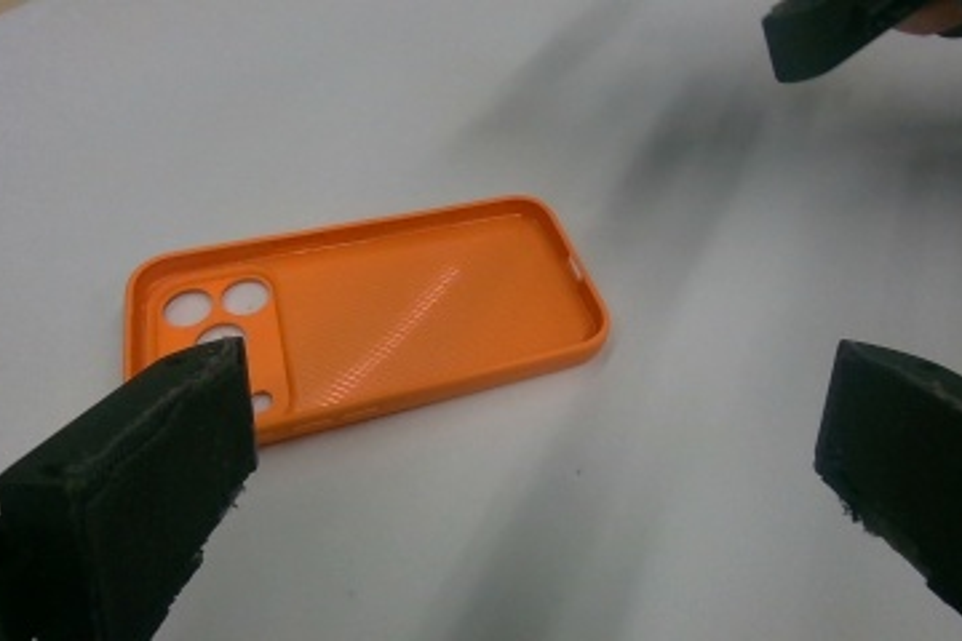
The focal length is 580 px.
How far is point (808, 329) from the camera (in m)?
0.213
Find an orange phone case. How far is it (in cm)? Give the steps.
Pixel: (359, 313)
Opposite edges: (125, 365), (594, 286)
Apparent size = √((594 − 125)² + (365 − 286)²) = 476 px
Actual size ≈ 15.4 cm
Depth = focal length × actual size ÷ apparent size = 580 × 15.4 ÷ 476 = 18.8 cm
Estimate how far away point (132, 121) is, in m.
0.259
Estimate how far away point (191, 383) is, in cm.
7.0
